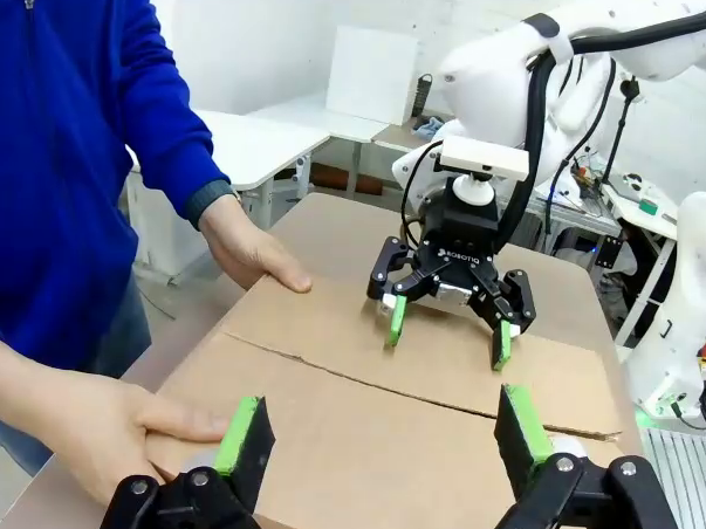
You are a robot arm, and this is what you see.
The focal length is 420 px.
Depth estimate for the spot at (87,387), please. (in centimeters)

about 22 centimeters

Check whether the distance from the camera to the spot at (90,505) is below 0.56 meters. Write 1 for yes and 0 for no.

1

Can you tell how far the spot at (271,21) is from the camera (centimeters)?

about 197 centimeters

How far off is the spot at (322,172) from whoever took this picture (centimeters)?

about 297 centimeters

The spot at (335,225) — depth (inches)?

about 28 inches

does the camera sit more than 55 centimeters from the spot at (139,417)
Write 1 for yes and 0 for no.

0

